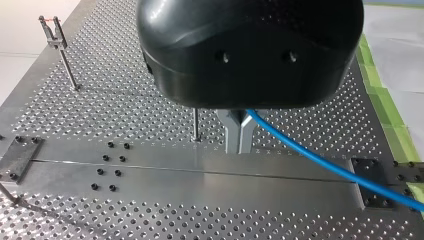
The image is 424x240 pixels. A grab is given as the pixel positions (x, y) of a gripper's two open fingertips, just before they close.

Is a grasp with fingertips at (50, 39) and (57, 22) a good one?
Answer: Yes

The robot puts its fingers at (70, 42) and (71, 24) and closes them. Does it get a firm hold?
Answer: No

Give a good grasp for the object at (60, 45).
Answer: [[36, 31], [71, 30]]

